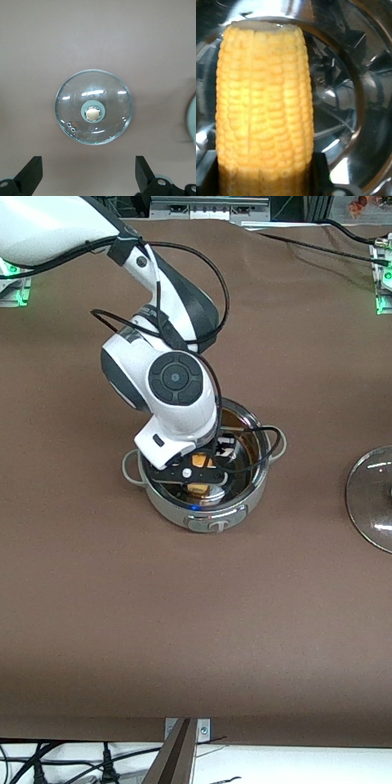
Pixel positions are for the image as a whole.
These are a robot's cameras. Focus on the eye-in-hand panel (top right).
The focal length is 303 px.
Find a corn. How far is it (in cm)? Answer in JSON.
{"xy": [262, 128], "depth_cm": 13.1}
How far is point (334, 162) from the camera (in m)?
0.22
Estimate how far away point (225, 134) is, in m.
0.14
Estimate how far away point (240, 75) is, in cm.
13.0
